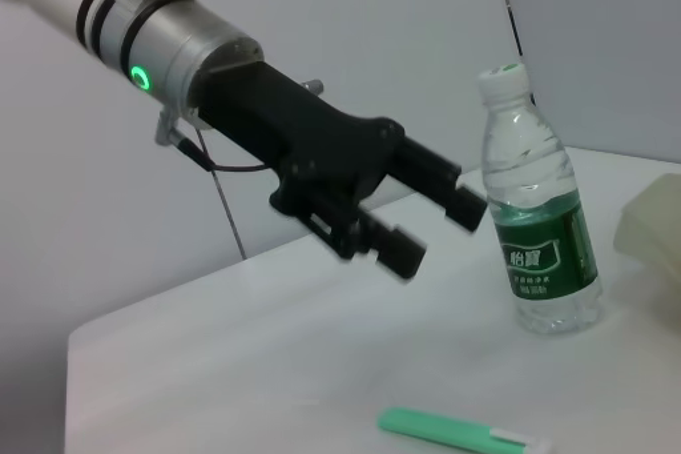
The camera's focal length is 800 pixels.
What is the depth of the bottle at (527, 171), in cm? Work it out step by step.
Actual size ≈ 17.9 cm
Opposite edges: (502, 68), (566, 331)
Size in the image = √((566 - 502)² + (331 - 68)²) = 271 px
Distance = focal length × actual size / size in the image = 800 × 17.9 / 271 = 52.8 cm
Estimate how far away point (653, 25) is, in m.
0.786
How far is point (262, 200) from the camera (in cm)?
94.1
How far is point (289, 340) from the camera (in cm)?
66.6
